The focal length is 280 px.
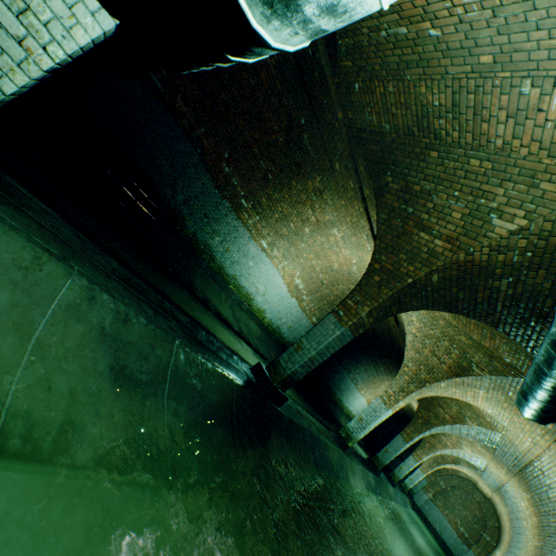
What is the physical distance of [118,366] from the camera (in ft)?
7.73

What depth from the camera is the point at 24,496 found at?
55.9 inches

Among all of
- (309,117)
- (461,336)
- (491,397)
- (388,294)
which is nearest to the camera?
(388,294)

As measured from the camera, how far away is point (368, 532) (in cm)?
653

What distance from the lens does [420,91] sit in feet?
12.2

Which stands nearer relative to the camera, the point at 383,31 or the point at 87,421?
the point at 87,421

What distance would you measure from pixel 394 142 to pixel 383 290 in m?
2.51

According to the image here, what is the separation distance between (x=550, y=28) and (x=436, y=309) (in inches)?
159

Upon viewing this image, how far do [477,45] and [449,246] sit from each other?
2.43 meters

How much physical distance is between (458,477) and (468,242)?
25.5 m

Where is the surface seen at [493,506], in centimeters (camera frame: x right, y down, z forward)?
(1451, 1533, 1869)

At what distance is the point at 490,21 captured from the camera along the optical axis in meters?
2.49

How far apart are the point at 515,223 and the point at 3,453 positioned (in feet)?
16.6

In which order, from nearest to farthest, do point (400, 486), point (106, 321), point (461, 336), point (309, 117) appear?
point (106, 321) < point (309, 117) < point (461, 336) < point (400, 486)

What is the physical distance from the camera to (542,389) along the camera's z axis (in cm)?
403

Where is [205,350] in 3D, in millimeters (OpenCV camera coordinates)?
(-971, 971, 3721)

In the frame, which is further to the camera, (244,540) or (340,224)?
(340,224)

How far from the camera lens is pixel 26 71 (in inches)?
68.5

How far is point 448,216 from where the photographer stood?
4207 millimetres

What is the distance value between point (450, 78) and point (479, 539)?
91.7ft

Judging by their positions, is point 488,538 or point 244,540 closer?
point 244,540

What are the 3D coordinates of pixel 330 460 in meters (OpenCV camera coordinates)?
(1.27, 4.40, 6.72)

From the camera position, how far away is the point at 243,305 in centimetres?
1016
